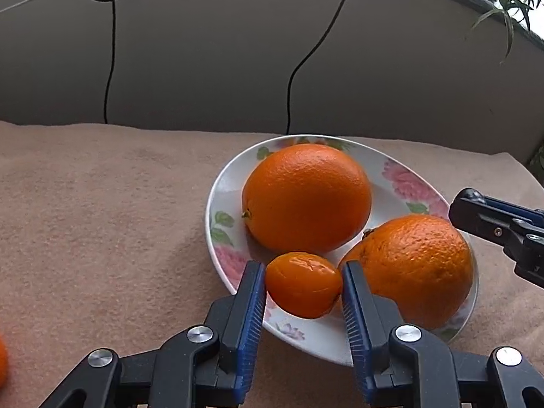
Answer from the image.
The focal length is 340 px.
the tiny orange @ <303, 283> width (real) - 3 cm
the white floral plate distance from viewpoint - 26 cm
